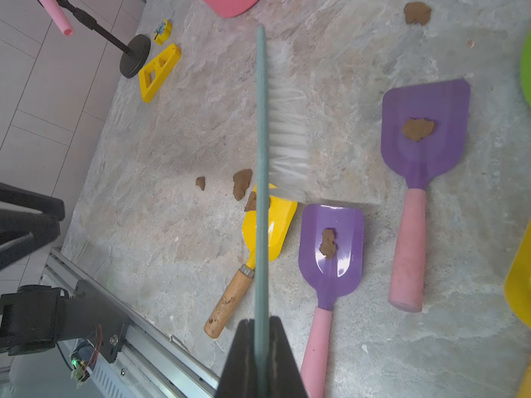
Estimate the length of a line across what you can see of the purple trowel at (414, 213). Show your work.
Actual span ≈ 20.1 cm
Endpoints: (405, 310), (427, 84)
Span in pixels = √((427 - 405)² + (310 - 84)²) = 227 px
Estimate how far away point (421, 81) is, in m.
0.283
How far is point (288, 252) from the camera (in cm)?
31.7
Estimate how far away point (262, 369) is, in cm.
7.1
